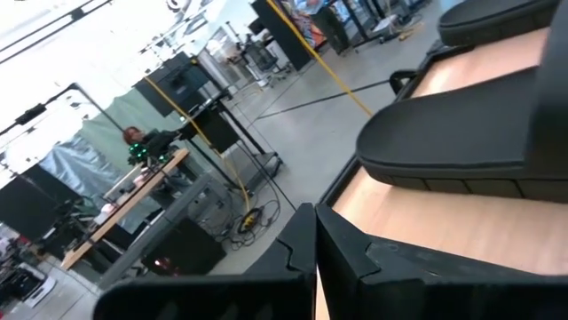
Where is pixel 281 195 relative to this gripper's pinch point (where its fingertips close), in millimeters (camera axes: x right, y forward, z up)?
(-52, 2501, -269)

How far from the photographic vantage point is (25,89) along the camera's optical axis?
2.898 m

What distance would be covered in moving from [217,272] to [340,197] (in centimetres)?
205.6

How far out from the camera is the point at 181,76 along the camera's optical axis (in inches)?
101.85

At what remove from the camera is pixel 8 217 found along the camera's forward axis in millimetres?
2559

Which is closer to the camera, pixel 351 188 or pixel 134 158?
pixel 351 188

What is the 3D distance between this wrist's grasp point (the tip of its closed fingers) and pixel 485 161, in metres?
0.105

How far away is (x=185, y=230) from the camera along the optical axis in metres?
2.373

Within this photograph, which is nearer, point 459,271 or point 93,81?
point 459,271

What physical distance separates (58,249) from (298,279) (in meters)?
3.005

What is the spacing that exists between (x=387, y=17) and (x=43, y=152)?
15.760 ft

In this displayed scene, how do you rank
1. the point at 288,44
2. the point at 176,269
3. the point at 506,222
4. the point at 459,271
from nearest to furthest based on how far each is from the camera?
the point at 459,271, the point at 506,222, the point at 176,269, the point at 288,44

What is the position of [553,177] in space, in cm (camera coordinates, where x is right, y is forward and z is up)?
(12.1, 12.9, -0.6)

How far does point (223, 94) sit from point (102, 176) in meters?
1.735

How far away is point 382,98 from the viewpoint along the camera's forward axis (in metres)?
2.888

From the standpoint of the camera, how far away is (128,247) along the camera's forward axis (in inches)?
102.49

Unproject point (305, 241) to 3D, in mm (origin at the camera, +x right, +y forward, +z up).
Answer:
(5, 75, -20)

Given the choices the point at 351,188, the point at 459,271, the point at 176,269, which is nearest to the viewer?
the point at 459,271

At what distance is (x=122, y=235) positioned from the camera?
2.659m

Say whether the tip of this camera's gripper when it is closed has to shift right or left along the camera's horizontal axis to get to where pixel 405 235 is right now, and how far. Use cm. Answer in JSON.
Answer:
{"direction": "right", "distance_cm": 6.9}

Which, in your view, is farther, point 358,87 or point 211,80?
point 358,87

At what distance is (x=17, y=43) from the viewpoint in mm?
2874

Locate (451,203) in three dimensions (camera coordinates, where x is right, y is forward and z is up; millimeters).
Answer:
(105, 182, -25)

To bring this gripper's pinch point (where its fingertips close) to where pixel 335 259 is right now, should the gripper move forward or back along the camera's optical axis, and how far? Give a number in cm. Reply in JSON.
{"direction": "back", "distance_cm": 3.5}

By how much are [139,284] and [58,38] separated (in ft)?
13.565

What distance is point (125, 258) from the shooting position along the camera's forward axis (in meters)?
2.348

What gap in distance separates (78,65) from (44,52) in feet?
0.969
